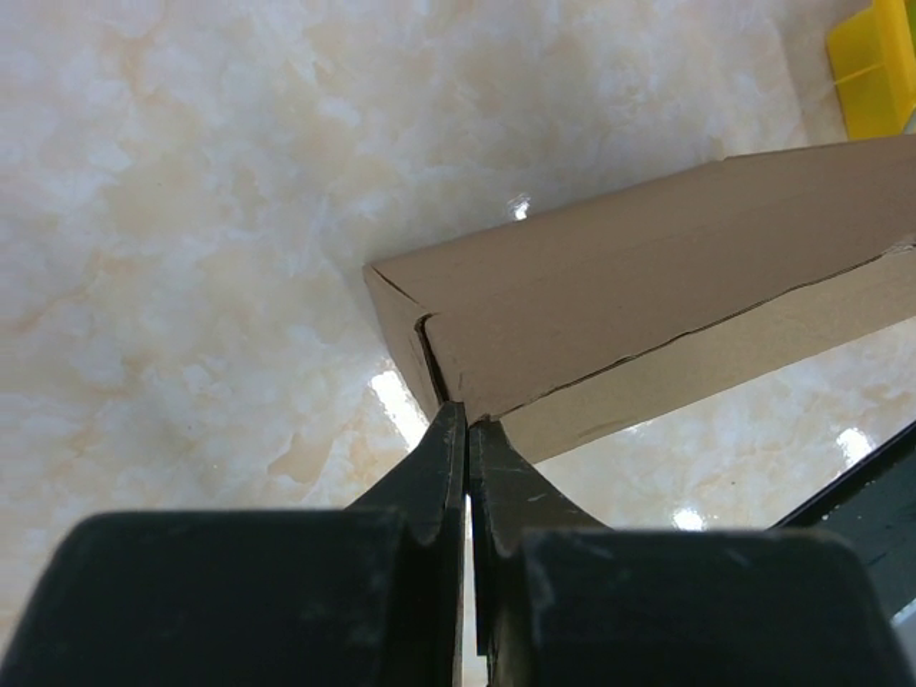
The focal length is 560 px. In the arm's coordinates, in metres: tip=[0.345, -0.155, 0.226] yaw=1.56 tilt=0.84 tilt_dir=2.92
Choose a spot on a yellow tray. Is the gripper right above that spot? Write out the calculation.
Yellow tray: pixel (873, 46)
Going straight down, the gripper lands at: (400, 358)
Error right in the picture ≈ 0.309 m
Error up in the picture ≈ 0.201 m
Picture right, in the arm's axes = (cos(yaw), sin(yaw)) = (cos(1.56), sin(1.56)) = (0.011, 1.000)
Picture up, in the arm's axes = (-sin(yaw), cos(yaw)) = (-1.000, 0.011)
Move = error right × picture right + error up × picture up = 0.309 × (0.011, 1.000) + 0.201 × (-1.000, 0.011) = (-0.198, 0.311) m
Goal = tip + move = (0.345, -0.155) + (-0.198, 0.311) = (0.147, 0.156) m
Length of the move = √((-0.198)² + 0.311²) = 0.369 m
Lined up (within 0.02 m)? 0.369 ≥ 0.02, so no
